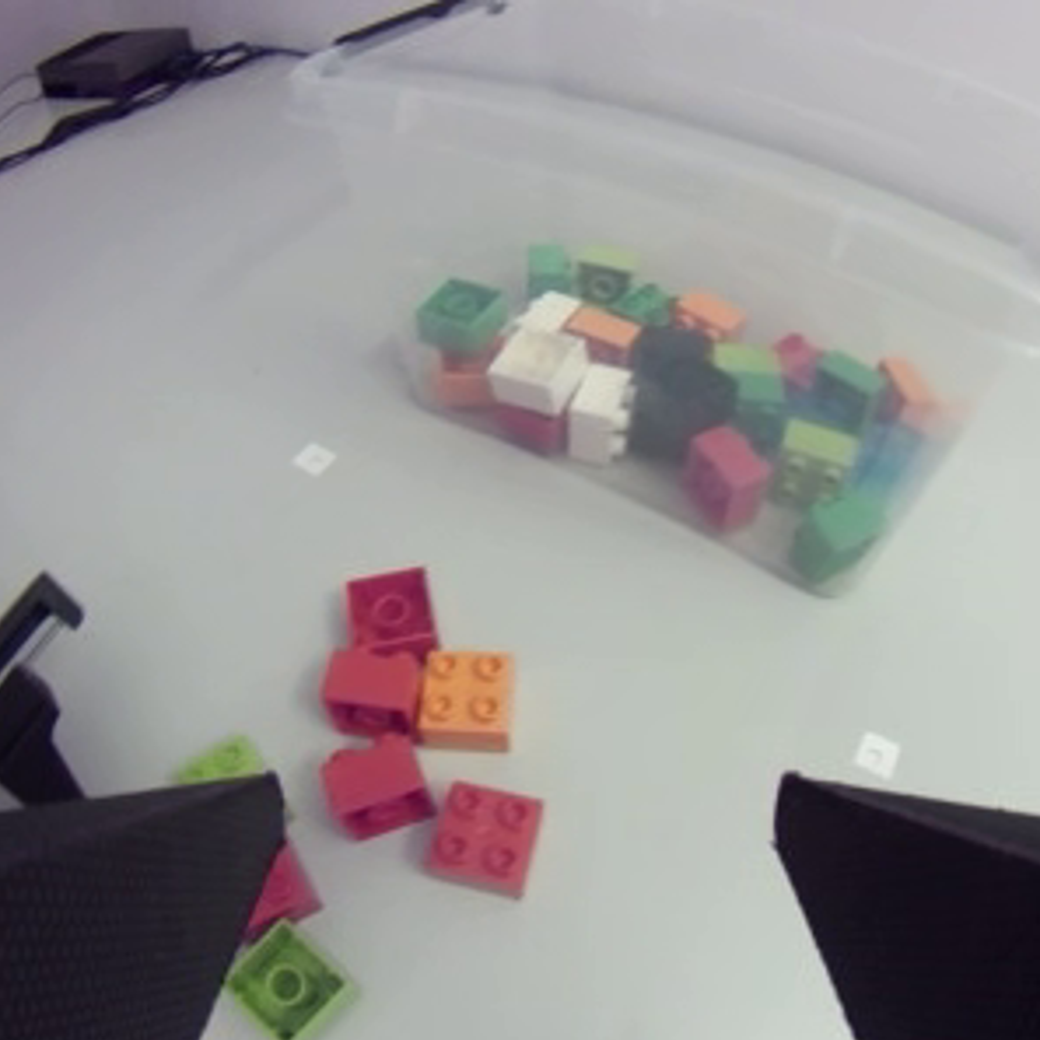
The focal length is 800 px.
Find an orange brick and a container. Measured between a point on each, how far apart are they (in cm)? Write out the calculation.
Orange brick: at (467, 716), depth ≈ 27.3 cm
Container: at (646, 169), depth ≈ 19.3 cm
Offset in the image plane ≈ 16.6 cm
Depth offset = 27.3 - 19.3 = 8.0 cm
Distance = √(offset in the image plane² + depth offset²) = √(16.6² + 8.0²) = 18.4 cm
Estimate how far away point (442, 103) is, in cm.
21.2
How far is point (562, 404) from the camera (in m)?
0.323
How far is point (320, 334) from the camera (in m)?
0.424
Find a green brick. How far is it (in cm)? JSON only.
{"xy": [285, 982], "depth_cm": 22.5}
